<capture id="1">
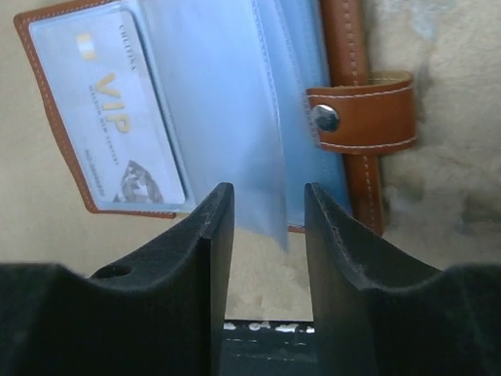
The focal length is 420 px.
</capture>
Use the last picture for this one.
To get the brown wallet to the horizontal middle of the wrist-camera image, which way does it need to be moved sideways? left
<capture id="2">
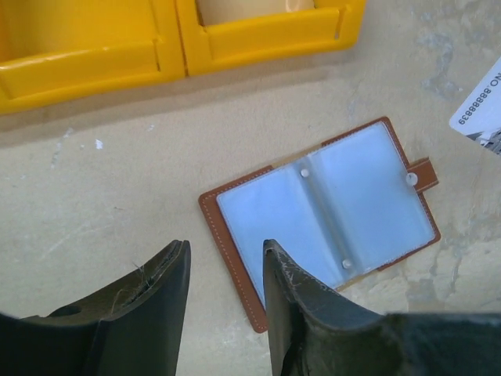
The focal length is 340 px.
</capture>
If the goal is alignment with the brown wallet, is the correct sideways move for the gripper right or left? right
